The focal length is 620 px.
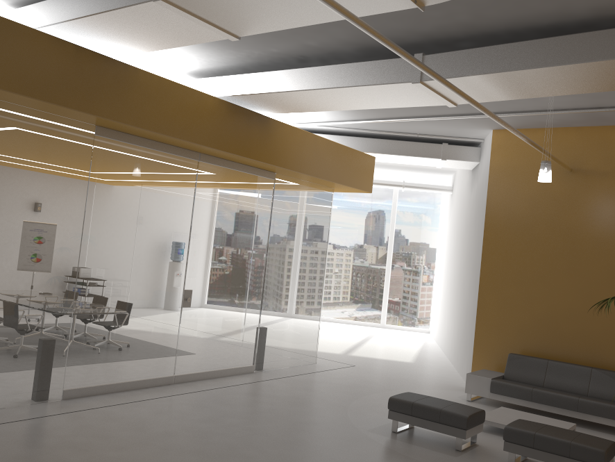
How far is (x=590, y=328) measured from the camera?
950 centimetres

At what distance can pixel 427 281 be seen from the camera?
1864cm

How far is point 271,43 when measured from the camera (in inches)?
294

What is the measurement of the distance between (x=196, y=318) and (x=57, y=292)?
7.44 feet

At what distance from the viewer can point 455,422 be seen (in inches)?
270

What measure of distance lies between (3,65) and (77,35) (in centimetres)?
96

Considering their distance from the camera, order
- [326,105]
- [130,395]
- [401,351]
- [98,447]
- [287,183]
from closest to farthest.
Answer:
[98,447]
[130,395]
[326,105]
[287,183]
[401,351]

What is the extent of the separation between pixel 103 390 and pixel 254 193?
3.71 meters

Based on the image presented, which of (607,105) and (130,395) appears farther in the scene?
(607,105)

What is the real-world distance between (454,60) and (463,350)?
22.1 feet

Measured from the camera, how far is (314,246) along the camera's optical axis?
11.2 m

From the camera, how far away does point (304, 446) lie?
6.49 meters

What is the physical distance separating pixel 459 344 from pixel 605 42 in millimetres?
7696

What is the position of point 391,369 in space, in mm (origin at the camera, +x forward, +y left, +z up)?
(11682, -1600, -2617)

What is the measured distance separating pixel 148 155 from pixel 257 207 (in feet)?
7.45

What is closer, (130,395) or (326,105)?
(130,395)

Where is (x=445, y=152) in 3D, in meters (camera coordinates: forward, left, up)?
(11.91, -2.68, 1.53)

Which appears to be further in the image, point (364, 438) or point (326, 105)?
point (326, 105)

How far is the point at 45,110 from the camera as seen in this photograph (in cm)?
683

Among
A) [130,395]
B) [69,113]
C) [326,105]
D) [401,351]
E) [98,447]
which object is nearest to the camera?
[98,447]

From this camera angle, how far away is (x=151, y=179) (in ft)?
26.9

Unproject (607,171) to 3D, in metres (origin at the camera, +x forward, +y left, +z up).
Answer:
(9.54, -4.70, 0.92)

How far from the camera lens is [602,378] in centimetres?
896
